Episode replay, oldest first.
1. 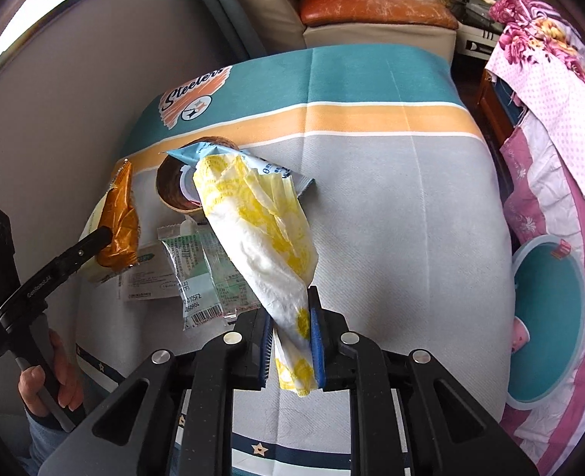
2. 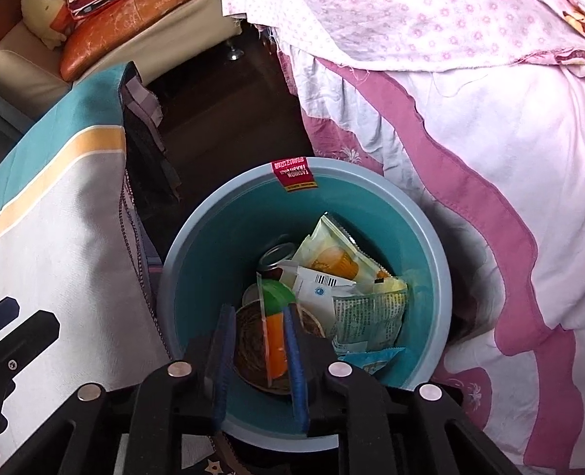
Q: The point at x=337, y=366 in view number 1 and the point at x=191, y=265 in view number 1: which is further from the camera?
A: The point at x=191, y=265 in view number 1.
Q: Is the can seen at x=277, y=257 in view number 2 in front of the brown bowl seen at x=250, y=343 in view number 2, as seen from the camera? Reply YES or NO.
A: NO.
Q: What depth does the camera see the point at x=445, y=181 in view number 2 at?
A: 8.6 in.
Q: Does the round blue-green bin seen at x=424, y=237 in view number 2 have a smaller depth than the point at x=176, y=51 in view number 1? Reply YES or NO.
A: YES.
